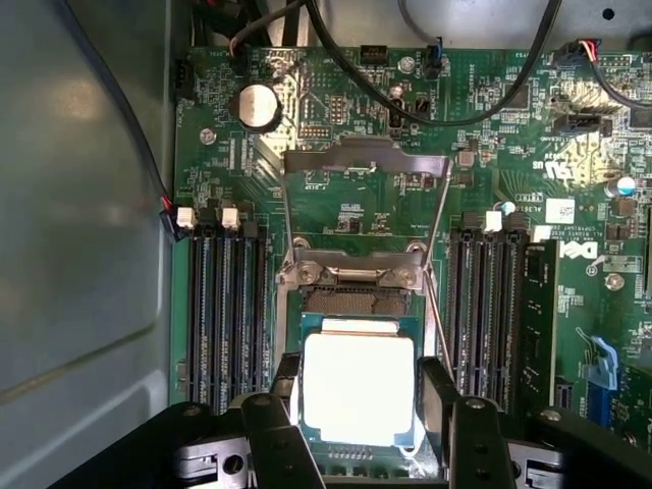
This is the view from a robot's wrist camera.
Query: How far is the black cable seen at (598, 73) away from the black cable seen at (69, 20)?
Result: 204mm
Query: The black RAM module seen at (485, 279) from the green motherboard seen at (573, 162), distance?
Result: 70mm
